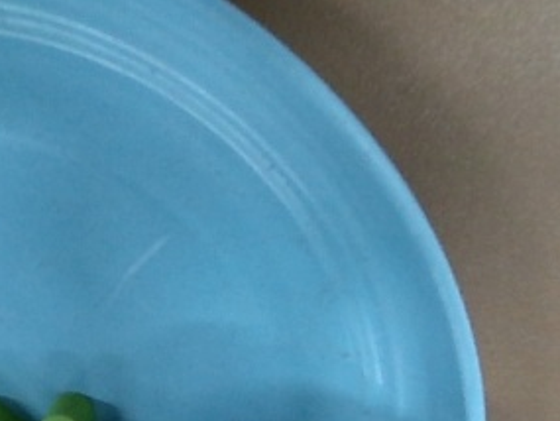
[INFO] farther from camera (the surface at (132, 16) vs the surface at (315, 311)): The surface at (315, 311)
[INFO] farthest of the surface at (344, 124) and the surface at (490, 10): The surface at (490, 10)
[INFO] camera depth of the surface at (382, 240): 128 mm
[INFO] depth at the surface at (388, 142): 141 mm
